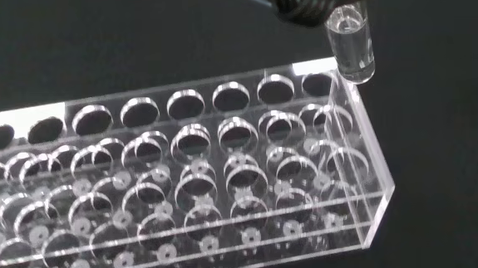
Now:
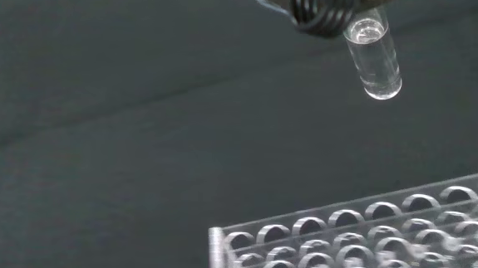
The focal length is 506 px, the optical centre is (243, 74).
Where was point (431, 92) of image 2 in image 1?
[221, 7]
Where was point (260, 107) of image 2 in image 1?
[23, 9]
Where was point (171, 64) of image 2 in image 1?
out of view
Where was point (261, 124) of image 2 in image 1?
[17, 28]
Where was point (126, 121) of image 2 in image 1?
out of view
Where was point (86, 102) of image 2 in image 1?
out of view
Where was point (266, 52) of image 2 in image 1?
out of view
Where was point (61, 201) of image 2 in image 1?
out of view
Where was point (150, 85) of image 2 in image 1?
out of view
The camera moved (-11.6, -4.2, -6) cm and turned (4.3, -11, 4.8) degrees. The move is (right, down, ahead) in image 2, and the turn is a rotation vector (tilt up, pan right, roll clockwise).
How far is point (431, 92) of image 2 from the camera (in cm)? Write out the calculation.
In image 1: (221, 7)
Lens distortion: small
Without the rotation = (221, 7) rotated by (-4.3, 11, -4.8) degrees = (314, 43)
Shift in x = 314 − 431 = -117 px
Pixels from centre = 314 − 243 = 71 px
Depth = (focal length × move right − pixels from centre × move ahead) ÷ shift = (506 × (-11.6) − 71 × (-6)) ÷ (-117) = (-5869.6 − (-426)) ÷ (-117) = -5443.6 ÷ (-117) = 46.5 cm
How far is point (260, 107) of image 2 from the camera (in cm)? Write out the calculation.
In image 1: (23, 9)
Lens distortion: small
Without the rotation = (23, 9) rotated by (-4.3, 11, -4.8) degrees = (129, 64)
Shift in x = 129 − 260 = -131 px
Pixels from centre = 129 − 243 = -114 px
Depth = (focal length × move right − pixels from centre × move ahead) ÷ shift = (506 × (-11.6) − (-114) × (-6)) ÷ (-131) = (-5869.6 − 684) ÷ (-131) = -6553.6 ÷ (-131) = 50.0 cm
